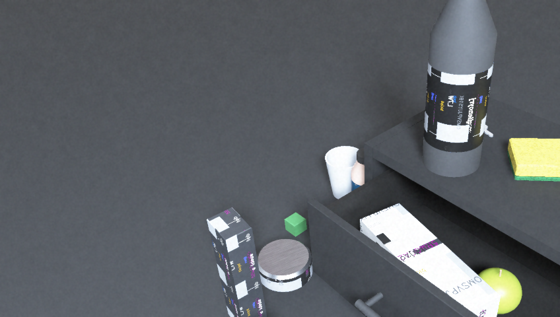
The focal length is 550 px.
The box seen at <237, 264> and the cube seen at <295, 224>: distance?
~232 mm.
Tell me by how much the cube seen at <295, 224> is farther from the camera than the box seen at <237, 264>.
~217 mm.
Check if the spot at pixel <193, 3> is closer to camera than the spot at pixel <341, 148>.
No.
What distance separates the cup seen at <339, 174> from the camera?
~944 mm.
